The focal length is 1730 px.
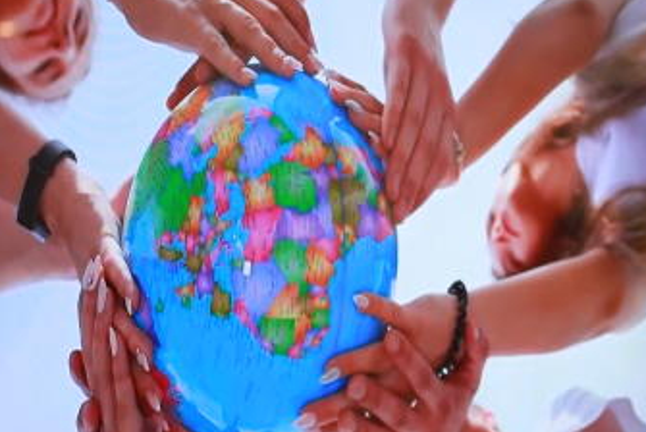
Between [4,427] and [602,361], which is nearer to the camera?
[4,427]

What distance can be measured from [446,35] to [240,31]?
328 millimetres

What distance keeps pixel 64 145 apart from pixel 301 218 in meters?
0.35

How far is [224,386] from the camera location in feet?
7.72

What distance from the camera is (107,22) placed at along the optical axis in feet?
7.47

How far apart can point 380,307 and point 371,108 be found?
0.93 feet

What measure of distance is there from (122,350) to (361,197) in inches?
16.0

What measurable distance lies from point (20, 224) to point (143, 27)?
30 centimetres

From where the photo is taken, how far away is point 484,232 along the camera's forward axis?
8.38 feet

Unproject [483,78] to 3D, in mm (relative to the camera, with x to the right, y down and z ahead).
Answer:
(236, -204, 2553)

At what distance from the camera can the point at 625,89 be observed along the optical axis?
105 inches

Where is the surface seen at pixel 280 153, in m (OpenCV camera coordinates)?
(-0.06, -0.09, 2.40)

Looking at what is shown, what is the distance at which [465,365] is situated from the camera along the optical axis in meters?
2.54

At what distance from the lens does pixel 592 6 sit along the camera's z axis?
2621mm

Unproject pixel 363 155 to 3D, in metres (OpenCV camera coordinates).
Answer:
(0.06, -0.09, 2.46)

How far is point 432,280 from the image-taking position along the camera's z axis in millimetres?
2510

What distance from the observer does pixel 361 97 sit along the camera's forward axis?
247 cm

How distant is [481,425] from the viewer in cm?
255

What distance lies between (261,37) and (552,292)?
0.60 m

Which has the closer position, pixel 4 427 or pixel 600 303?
pixel 4 427
